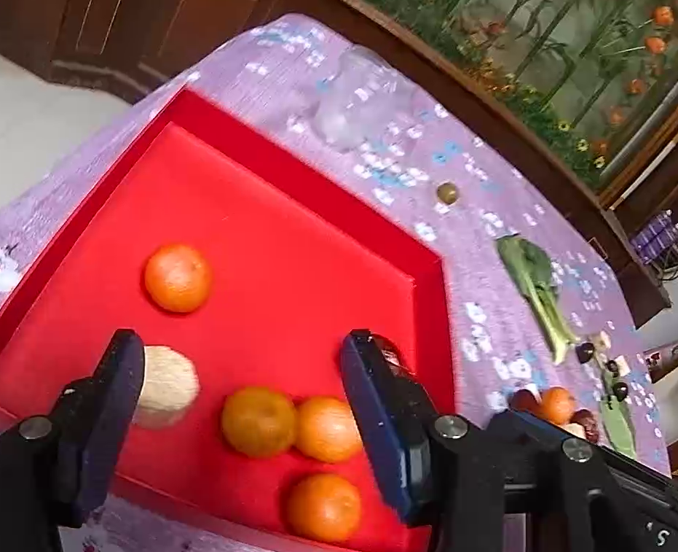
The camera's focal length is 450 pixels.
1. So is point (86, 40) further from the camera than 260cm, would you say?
No
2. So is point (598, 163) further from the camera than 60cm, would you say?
Yes
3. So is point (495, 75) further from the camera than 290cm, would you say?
No
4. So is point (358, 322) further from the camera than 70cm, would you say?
No
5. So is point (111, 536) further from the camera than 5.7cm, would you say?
Yes
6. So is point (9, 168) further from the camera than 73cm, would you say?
Yes
